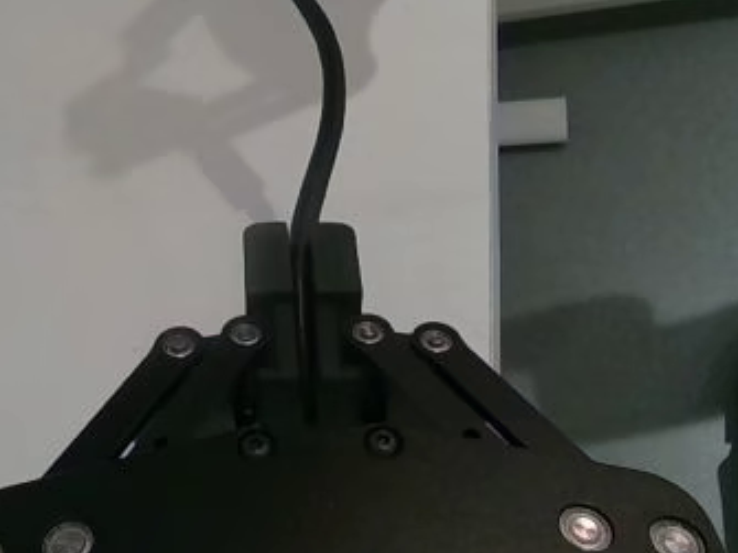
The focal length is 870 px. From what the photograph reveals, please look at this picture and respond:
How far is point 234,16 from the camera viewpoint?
0.31m

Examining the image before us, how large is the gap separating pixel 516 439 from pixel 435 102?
17.2cm

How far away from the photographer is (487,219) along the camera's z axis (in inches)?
10.54

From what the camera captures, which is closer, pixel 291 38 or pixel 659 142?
pixel 291 38

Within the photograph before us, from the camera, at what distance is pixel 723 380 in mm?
1113

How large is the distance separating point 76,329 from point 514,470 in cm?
20.3

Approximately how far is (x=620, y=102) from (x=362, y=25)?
1034 mm

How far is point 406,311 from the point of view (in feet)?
0.85

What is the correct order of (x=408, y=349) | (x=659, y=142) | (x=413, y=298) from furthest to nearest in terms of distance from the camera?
(x=659, y=142) > (x=413, y=298) > (x=408, y=349)

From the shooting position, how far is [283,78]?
0.30 metres

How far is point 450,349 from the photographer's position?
0.15 m

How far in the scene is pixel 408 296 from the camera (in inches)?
10.32

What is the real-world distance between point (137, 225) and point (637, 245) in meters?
0.99

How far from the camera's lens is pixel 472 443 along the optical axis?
11.7cm

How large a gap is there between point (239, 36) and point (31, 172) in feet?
0.30

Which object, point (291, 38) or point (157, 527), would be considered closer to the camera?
point (157, 527)

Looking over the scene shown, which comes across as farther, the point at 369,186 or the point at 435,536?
the point at 369,186

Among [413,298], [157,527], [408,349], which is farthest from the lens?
[413,298]

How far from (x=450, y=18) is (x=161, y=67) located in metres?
0.11

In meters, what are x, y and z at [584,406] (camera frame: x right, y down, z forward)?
(0.263, 0.158, 1.128)

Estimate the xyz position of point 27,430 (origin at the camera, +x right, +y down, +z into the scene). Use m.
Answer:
(-0.110, 0.050, 0.274)

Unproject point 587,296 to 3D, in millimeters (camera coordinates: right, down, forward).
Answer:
(280, 23, 1171)

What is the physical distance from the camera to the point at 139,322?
277 mm
